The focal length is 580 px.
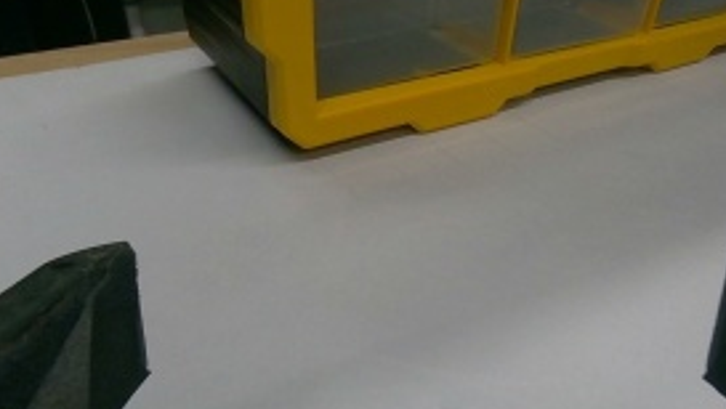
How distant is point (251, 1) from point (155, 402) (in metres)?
0.16

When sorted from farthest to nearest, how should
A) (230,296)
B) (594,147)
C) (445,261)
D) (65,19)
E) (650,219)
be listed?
(65,19), (594,147), (650,219), (445,261), (230,296)

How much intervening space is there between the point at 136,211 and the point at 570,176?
0.648ft

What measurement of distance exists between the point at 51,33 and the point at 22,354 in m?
1.37

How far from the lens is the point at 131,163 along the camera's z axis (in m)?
0.28

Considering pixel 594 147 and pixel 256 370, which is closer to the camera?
pixel 256 370

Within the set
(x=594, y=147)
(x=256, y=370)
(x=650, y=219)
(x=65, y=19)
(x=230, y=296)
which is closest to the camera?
(x=256, y=370)

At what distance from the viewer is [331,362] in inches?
6.98

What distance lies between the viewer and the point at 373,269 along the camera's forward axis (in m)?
0.22

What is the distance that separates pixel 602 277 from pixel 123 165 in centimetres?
21.6

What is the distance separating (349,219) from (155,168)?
9.9 cm

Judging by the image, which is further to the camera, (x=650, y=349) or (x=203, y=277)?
(x=203, y=277)

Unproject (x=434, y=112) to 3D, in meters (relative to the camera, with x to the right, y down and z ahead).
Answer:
(0.037, -0.047, 0.301)

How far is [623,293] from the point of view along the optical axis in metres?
0.21

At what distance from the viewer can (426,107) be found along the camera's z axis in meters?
0.30

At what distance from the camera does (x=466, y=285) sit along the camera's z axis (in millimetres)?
210

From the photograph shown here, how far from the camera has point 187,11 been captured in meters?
0.35

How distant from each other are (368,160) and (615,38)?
191mm

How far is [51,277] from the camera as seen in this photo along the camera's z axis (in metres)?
0.08

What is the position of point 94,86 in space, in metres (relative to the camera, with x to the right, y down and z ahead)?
(-0.161, -0.071, 0.349)

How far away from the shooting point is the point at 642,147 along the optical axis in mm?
303

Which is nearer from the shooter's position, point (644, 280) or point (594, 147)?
point (644, 280)

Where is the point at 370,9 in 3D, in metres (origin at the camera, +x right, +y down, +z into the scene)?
(0.004, -0.089, 0.268)
